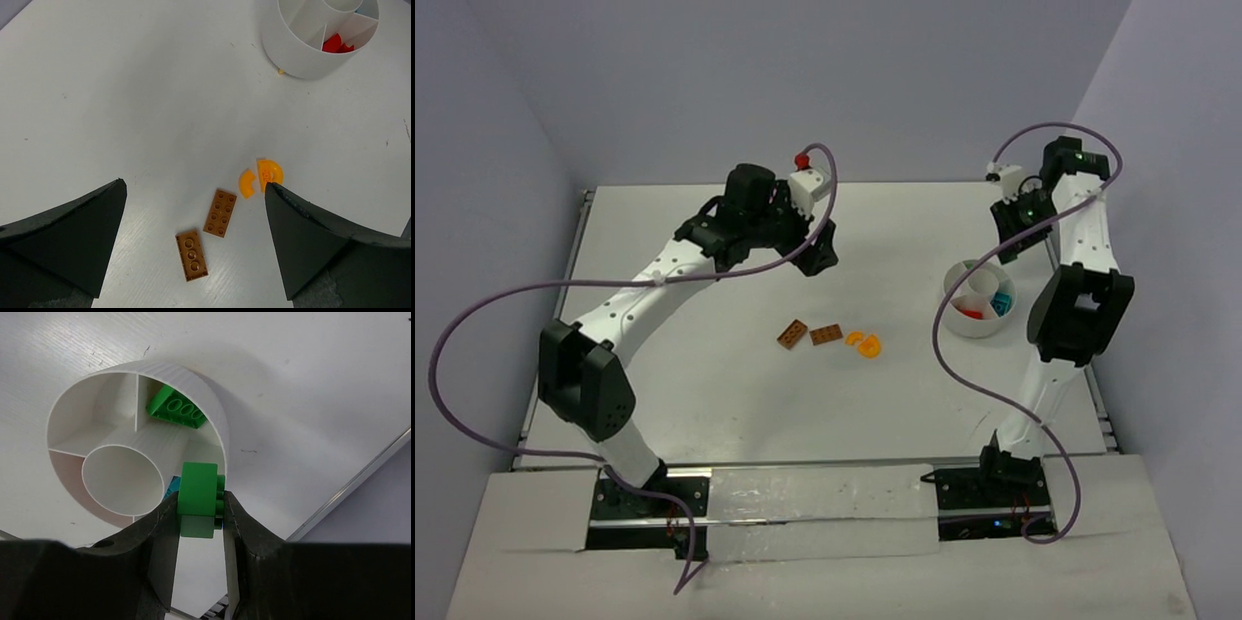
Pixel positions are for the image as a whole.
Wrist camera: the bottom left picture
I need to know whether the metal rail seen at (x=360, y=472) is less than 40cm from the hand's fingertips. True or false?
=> true
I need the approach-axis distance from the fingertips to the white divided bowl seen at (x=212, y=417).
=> 6.4cm
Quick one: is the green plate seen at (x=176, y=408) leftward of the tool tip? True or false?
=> true
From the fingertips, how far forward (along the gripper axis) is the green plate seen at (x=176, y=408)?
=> 8.5cm
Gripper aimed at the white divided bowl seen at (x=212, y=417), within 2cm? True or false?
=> true
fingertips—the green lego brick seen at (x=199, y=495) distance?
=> 1.5cm
